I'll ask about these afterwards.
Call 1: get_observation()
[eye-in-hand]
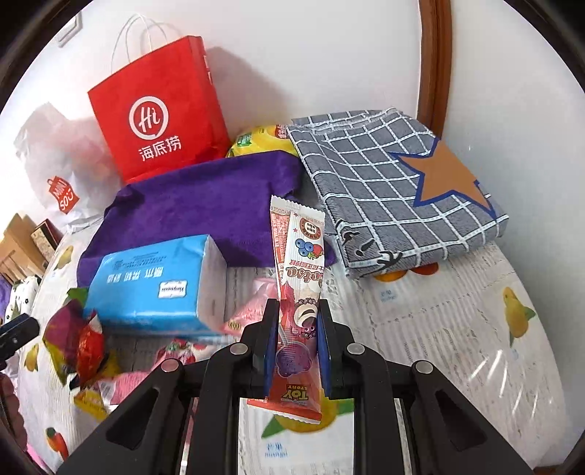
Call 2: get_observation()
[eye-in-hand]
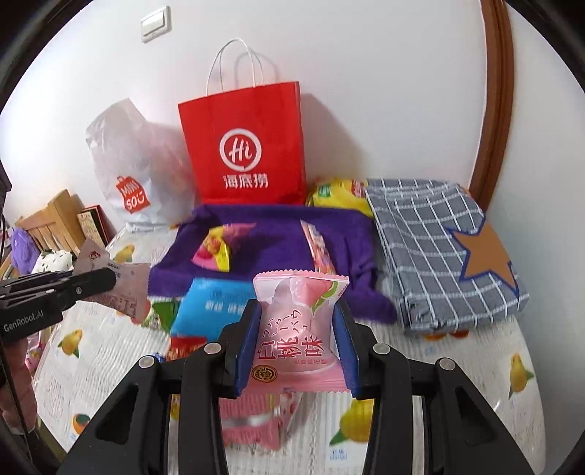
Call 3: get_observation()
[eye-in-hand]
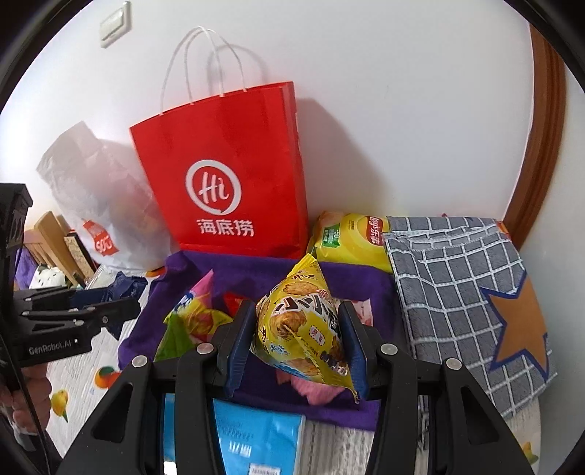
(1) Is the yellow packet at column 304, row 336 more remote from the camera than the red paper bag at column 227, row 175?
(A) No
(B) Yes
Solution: A
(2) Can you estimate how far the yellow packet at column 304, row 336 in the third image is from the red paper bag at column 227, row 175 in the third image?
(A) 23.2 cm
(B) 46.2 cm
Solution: A
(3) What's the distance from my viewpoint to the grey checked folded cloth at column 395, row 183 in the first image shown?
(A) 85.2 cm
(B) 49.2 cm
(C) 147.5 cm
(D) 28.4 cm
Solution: D
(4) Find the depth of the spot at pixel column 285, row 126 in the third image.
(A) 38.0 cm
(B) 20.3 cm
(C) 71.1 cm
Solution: B
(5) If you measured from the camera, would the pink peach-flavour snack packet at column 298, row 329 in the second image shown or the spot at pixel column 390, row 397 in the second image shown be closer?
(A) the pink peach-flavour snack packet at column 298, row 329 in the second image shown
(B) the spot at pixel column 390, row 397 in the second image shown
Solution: B
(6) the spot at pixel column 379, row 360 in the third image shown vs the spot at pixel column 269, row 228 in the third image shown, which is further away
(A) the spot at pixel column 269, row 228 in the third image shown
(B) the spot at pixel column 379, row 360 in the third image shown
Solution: A
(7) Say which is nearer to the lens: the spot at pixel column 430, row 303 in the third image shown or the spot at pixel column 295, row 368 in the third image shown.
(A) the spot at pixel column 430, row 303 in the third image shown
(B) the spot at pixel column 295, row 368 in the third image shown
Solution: B
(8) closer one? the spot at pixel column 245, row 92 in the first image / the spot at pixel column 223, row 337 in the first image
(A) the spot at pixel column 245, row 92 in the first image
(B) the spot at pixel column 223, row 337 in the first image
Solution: B
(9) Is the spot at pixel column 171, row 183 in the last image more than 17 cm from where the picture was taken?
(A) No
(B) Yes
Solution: B
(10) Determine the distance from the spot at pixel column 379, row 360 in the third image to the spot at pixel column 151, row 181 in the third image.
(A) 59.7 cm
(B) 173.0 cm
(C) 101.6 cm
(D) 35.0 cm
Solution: D
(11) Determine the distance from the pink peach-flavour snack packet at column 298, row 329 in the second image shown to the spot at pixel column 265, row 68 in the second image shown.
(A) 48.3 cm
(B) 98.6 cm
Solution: A
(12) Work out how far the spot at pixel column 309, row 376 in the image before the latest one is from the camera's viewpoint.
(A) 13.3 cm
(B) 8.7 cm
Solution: B
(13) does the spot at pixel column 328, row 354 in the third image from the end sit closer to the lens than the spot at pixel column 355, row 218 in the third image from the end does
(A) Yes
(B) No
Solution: A
